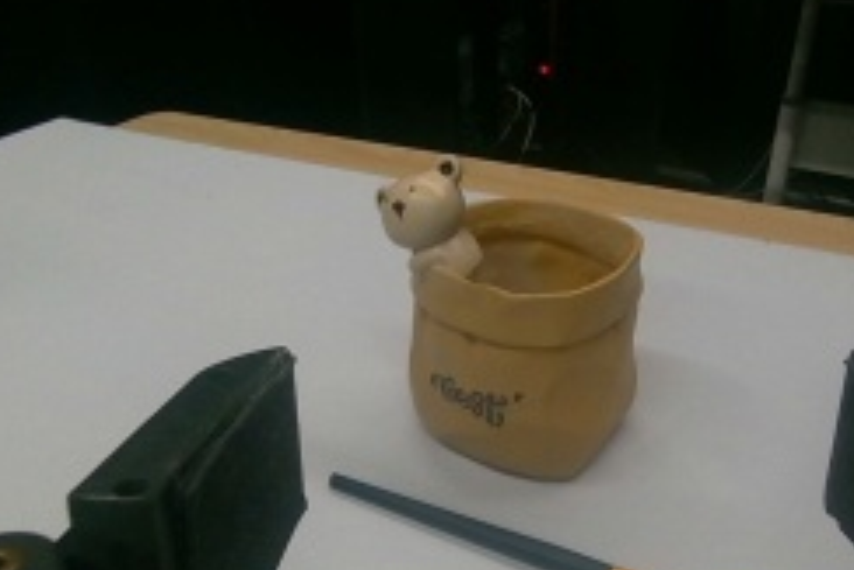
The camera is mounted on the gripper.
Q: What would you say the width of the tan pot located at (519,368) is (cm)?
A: Approximately 7.3 cm
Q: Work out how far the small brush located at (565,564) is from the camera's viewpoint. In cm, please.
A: Approximately 23.2 cm
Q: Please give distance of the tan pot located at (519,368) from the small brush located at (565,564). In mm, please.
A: Approximately 62 mm
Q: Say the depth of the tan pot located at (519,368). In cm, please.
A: Approximately 24.0 cm
